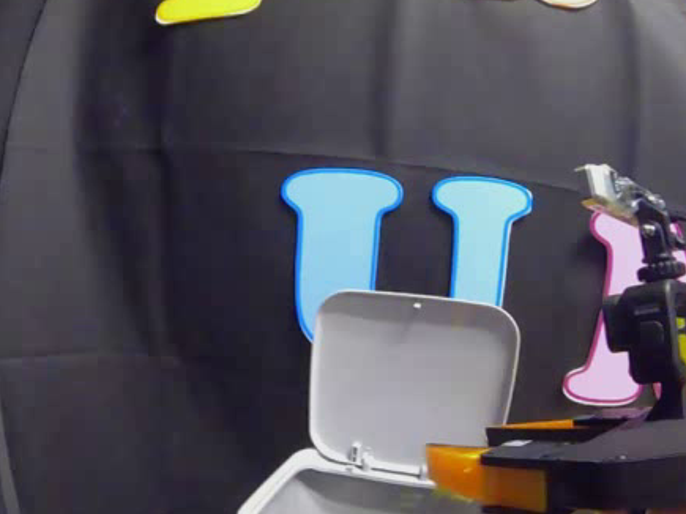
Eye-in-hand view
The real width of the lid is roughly 201mm.
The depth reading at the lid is 478mm.
